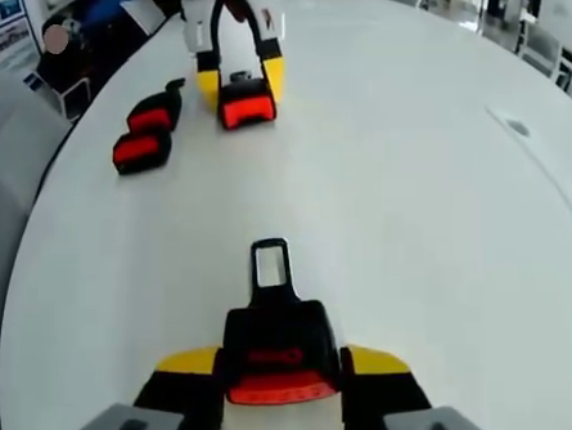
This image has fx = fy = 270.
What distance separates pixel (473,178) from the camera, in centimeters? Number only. 19.2
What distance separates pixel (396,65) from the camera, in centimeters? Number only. 34.7
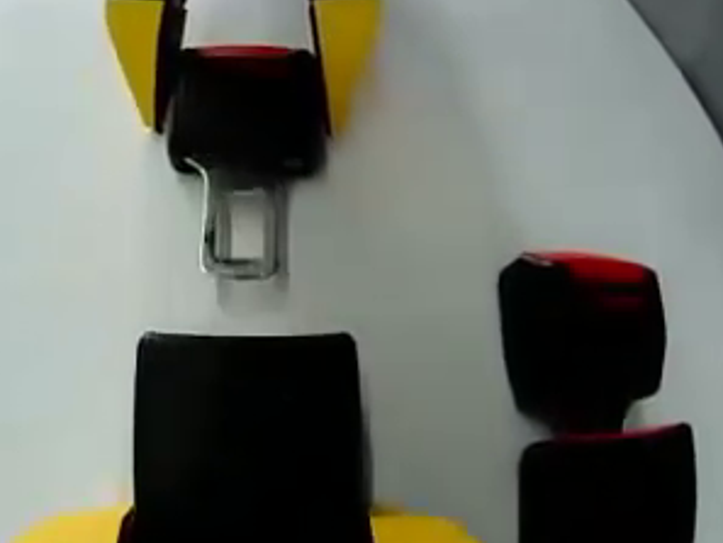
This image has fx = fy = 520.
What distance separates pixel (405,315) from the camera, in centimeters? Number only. 15.3
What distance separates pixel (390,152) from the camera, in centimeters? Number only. 18.0
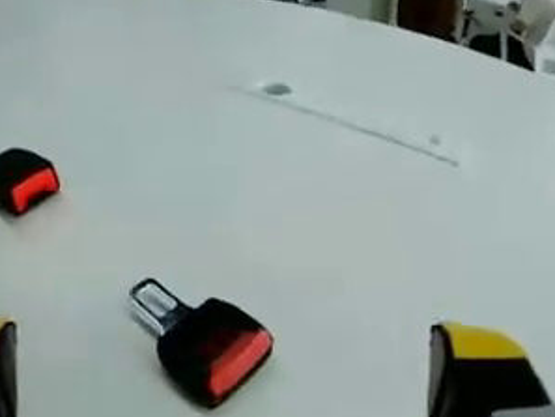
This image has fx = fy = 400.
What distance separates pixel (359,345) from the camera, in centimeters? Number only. 23.5
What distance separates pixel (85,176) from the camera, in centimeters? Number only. 32.4
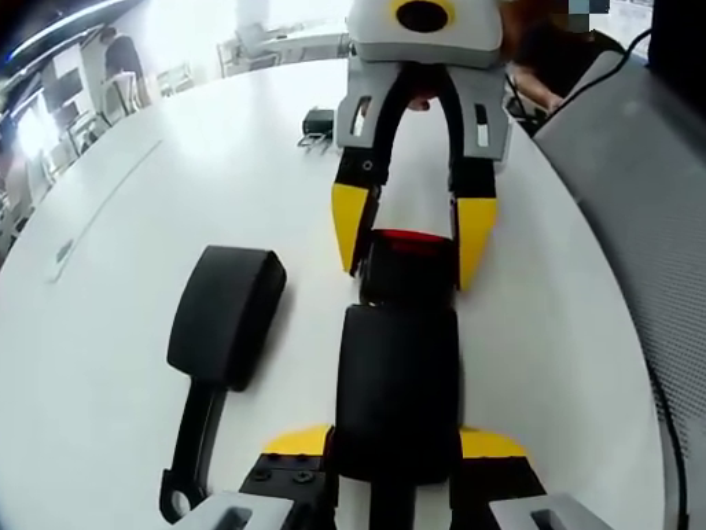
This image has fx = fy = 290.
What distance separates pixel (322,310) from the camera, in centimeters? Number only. 16.2
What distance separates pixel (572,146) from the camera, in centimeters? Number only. 24.5
